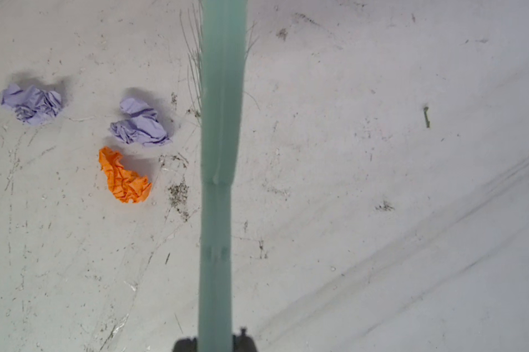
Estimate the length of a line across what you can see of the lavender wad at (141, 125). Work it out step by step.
Physical size ≈ 3.6 cm
Endpoints: (125, 118), (168, 137)
Apparent size = √((168 − 125)² + (137 − 118)²) = 47 px
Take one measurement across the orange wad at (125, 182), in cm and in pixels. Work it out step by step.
Physical size ≈ 4.4 cm
Endpoints: (99, 156), (144, 200)
Apparent size = √((144 − 99)² + (200 − 156)²) = 63 px
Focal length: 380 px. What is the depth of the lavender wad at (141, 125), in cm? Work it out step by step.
Distance = focal length × physical size ÷ apparent size = 380 × 3.6 ÷ 47 = 29.1 cm
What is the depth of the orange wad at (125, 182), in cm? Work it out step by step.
Distance = focal length × physical size ÷ apparent size = 380 × 4.4 ÷ 63 = 26.5 cm
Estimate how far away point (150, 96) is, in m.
0.29
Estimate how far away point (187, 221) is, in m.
0.28
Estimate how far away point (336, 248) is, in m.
0.28
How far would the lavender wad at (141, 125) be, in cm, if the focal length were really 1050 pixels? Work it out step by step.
Distance = focal length × physical size ÷ apparent size = 1050 × 3.6 ÷ 47 = 80.4 cm
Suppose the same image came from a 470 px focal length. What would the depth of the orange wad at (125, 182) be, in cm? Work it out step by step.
Distance = focal length × physical size ÷ apparent size = 470 × 4.4 ÷ 63 = 32.8 cm
